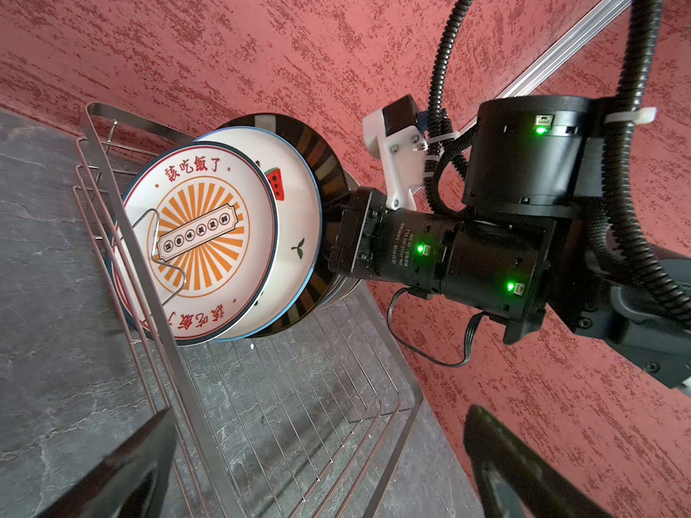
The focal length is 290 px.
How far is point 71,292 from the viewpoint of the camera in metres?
0.246

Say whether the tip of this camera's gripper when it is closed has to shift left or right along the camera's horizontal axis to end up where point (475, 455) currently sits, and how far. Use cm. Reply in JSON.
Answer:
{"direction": "right", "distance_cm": 4.8}

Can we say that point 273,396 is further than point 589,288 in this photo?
Yes

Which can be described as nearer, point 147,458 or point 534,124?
point 147,458

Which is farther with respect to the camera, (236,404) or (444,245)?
(236,404)

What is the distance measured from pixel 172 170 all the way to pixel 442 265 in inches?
10.55

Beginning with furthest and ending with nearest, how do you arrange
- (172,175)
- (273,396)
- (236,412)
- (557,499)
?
(273,396) → (236,412) → (172,175) → (557,499)

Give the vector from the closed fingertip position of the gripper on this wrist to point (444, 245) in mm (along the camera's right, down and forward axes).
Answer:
(76, -59, 114)

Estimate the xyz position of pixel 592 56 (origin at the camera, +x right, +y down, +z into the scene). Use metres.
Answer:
(0.532, -0.412, 0.682)

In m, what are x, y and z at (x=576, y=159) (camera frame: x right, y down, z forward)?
(0.121, -0.049, 0.166)

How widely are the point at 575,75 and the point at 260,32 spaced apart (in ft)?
2.306

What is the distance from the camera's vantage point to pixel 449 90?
0.635 meters

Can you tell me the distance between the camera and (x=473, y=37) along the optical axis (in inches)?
21.93

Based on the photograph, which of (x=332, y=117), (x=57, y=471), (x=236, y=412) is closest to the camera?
(x=57, y=471)

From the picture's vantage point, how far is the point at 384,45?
1.562 ft

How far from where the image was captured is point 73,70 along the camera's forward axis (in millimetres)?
313

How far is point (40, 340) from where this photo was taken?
0.211m

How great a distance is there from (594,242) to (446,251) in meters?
0.076

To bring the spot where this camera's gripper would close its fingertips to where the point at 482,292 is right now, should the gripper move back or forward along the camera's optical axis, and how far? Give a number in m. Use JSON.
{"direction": "forward", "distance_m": 0.100}

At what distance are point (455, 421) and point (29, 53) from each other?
93.7cm

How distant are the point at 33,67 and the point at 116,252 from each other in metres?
0.231

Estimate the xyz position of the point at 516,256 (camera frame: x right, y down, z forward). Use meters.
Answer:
(0.101, -0.002, 0.185)

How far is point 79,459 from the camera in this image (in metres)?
0.194

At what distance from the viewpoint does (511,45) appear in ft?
2.042

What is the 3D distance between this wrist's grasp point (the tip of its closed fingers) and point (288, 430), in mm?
298

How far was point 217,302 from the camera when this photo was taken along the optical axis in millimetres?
254
